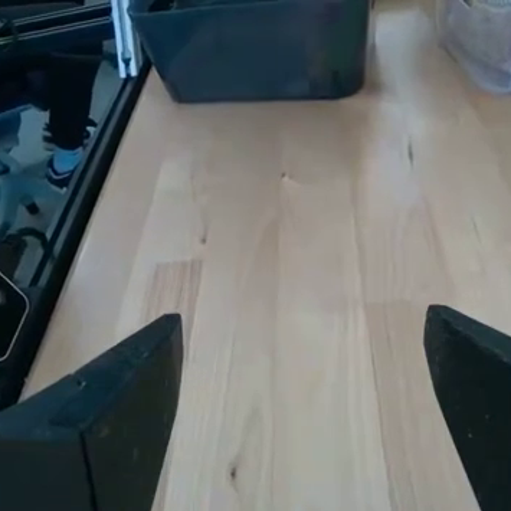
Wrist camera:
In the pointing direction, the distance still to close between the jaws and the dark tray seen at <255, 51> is 30.3 cm.
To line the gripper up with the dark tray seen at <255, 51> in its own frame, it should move 0.9 cm to the left and 7.8 cm up.
